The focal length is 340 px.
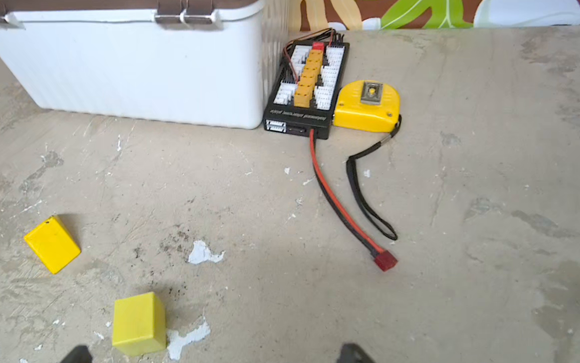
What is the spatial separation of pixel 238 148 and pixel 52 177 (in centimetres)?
21.2

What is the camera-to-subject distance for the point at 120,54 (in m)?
0.295

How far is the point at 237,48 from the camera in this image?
10.90 inches

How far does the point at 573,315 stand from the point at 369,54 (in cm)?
29.8

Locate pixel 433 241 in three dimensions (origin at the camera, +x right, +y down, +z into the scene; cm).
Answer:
(10.6, 4.3, 29.4)

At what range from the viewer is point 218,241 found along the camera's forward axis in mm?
289

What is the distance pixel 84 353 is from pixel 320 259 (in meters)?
0.215

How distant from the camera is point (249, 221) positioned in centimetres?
30.1

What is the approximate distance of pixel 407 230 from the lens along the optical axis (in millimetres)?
299

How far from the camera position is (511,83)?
401 mm

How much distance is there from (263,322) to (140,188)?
0.172 metres

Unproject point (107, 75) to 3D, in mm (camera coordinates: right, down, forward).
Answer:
(-192, -105, 321)

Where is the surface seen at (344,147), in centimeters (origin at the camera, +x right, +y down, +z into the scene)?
(4.9, -3.2, 35.1)

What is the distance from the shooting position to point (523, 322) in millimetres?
262

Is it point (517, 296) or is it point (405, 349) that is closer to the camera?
point (405, 349)

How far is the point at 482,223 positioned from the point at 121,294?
0.292 metres

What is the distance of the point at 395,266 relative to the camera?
0.281 m

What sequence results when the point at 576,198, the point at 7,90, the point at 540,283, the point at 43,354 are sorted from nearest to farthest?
the point at 43,354 → the point at 540,283 → the point at 576,198 → the point at 7,90

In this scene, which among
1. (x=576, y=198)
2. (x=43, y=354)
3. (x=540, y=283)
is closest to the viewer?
(x=43, y=354)

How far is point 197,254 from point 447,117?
27.4cm

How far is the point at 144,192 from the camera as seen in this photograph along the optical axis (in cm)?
31.8

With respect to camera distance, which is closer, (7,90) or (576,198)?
(576,198)

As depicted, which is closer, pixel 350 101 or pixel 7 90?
pixel 350 101
